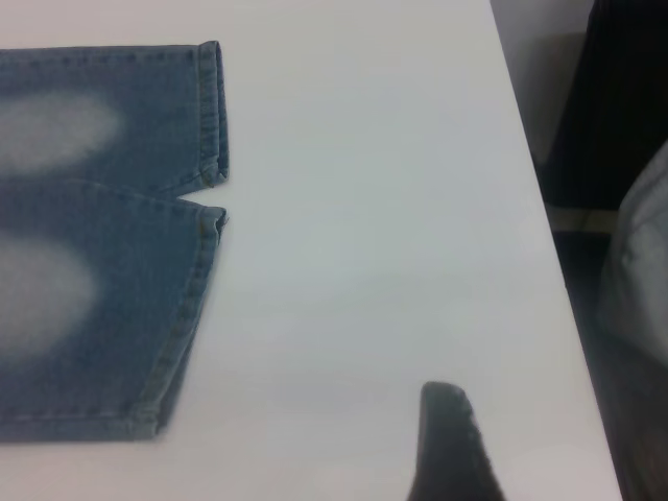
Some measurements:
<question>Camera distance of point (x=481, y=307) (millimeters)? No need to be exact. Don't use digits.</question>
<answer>Four hundred forty-four millimetres.</answer>
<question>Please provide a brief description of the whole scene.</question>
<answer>A pair of blue denim shorts with faded patches lies on a white tabletop, partly outside the left edge of the view. A dark, blurred tip protrudes from the bottom of the picture. Beyond the right edge of the table, there is a dark area and some grey material.</answer>
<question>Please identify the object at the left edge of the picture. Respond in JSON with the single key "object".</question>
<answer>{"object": "denim shorts"}</answer>
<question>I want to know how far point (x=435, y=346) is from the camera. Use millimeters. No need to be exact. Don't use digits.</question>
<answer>Four hundred thirty millimetres.</answer>
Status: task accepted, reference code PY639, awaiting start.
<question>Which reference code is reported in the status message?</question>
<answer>The reported reference code is PY639.</answer>
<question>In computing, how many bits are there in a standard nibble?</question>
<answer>Four bits</answer>
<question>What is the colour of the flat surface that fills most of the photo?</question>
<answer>The flat surface is white.</answer>
